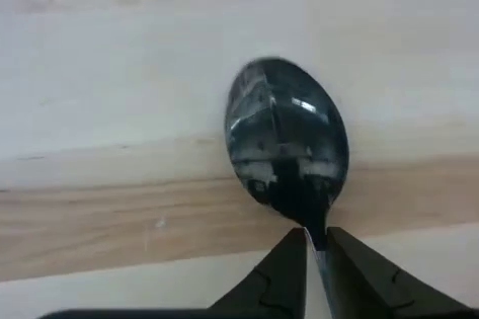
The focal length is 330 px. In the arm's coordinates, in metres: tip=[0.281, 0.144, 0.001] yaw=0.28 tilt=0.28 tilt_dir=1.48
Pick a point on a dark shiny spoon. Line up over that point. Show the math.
Dark shiny spoon: pixel (284, 125)
Where the gripper would land: (313, 234)
Offset right in the picture ≈ -0.012 m
Offset up in the picture ≈ 0.038 m
Picture right, in the arm's axes = (cos(yaw), sin(yaw)) = (cos(0.28), sin(0.28)) = (0.961, 0.276)
Picture up, in the arm's axes = (-sin(yaw), cos(yaw)) = (-0.276, 0.961)
Move = offset right × picture right + offset up × picture up = -0.012 × (0.961, 0.276) + 0.038 × (-0.276, 0.961) = (-0.022, 0.033) m
Goal = tip + move = (0.281, 0.144) + (-0.022, 0.033) = (0.259, 0.177) m
Distance to move = √((-0.022)² + 0.033²) = 0.040 m
Lined up before the move (within 0.02 m)? 0.040 ≥ 0.02, so no
